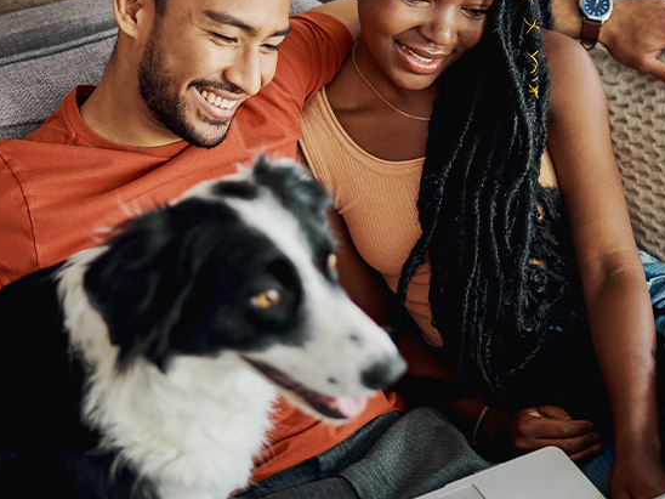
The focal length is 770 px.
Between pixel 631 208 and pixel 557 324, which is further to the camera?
pixel 631 208

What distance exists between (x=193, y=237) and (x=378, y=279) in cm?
48

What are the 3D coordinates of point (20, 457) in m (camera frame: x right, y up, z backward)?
(-0.25, -0.16, -0.64)

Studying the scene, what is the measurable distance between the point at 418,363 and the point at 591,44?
0.67m

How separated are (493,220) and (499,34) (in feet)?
0.84

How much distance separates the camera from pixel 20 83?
3.79 feet

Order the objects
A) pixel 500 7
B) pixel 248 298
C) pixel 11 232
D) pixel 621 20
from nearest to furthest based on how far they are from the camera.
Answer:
pixel 248 298
pixel 11 232
pixel 500 7
pixel 621 20

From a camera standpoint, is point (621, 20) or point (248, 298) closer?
point (248, 298)

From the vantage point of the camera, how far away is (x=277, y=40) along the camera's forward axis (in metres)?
0.89

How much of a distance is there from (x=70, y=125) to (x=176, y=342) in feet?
1.46

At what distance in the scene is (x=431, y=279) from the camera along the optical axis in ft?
3.50

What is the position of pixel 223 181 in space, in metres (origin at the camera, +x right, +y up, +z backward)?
(-0.09, 0.05, -0.61)

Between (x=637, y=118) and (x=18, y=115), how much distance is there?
3.30 ft

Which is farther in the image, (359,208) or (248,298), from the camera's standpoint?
(359,208)

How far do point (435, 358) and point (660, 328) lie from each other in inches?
13.5

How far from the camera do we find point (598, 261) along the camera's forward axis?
1.14 meters

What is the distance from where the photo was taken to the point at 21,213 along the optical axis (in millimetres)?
847

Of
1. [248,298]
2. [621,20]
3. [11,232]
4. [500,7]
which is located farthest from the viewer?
[621,20]

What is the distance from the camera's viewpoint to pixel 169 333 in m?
0.58

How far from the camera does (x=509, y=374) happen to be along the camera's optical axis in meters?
1.10

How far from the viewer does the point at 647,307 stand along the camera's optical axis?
3.62 ft

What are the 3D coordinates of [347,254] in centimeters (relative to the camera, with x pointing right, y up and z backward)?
(1, 0, -72)

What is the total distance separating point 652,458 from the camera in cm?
100
